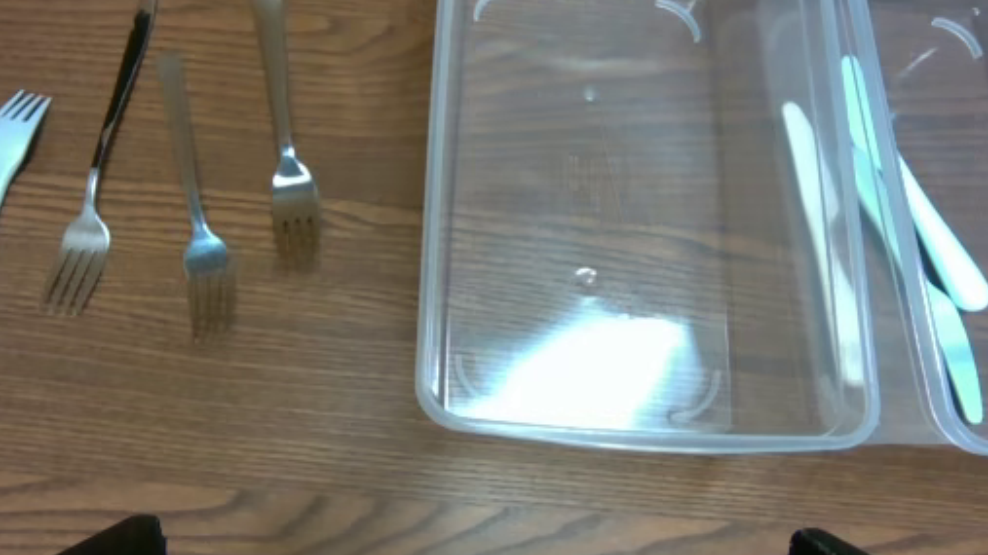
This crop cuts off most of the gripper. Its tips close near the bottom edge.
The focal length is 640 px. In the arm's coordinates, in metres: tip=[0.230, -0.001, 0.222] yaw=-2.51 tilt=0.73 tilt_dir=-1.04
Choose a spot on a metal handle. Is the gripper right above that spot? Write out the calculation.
Metal handle: pixel (269, 0)
Where the gripper would land: (431, 513)
Offset right in the picture ≈ -0.107 m
Offset up in the picture ≈ 0.300 m
Picture right, in the arm's axes = (cos(yaw), sin(yaw)) = (cos(-2.51), sin(-2.51)) = (-0.807, -0.590)
Picture up, in the arm's axes = (-sin(yaw), cos(yaw)) = (0.590, -0.807)
Move = offset right × picture right + offset up × picture up = -0.107 × (-0.807, -0.590) + 0.300 × (0.590, -0.807) = (0.263, -0.179) m
Goal = tip + move = (0.230, -0.001) + (0.263, -0.179) = (0.493, -0.180) m
Length of the move = √(0.263² + (-0.179)²) = 0.318 m
Lined up (within 0.02 m)? 0.318 ≥ 0.02, so no
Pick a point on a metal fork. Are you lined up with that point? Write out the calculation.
Metal fork: pixel (209, 263)
Where the gripper would land: (431, 513)
Offset right in the picture ≈ -0.123 m
Offset up in the picture ≈ 0.127 m
Picture right, in the arm's axes = (cos(yaw), sin(yaw)) = (cos(-2.51), sin(-2.51)) = (-0.807, -0.590)
Picture up, in the arm's axes = (-sin(yaw), cos(yaw)) = (0.590, -0.807)
Move = offset right × picture right + offset up × picture up = -0.123 × (-0.807, -0.590) + 0.127 × (0.590, -0.807) = (0.174, -0.030) m
Goal = tip + move = (0.230, -0.001) + (0.174, -0.030) = (0.404, -0.031) m
Length of the move = √(0.174² + (-0.030)²) = 0.177 m
Lined up (within 0.02 m)? 0.177 ≥ 0.02, so no
